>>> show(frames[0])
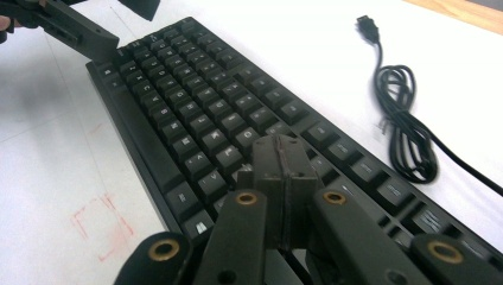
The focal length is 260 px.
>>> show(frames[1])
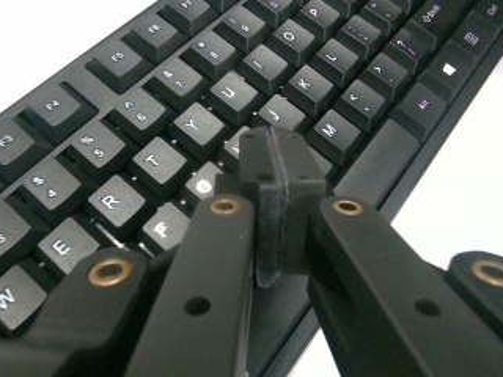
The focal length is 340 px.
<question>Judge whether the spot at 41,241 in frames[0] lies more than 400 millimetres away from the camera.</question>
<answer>no</answer>
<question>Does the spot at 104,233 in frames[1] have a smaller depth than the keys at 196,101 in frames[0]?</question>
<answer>yes</answer>
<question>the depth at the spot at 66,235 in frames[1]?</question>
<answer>about 100 millimetres</answer>
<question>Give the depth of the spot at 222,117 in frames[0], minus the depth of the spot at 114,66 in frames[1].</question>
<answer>73 millimetres</answer>
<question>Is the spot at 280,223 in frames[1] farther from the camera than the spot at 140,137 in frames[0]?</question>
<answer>no</answer>
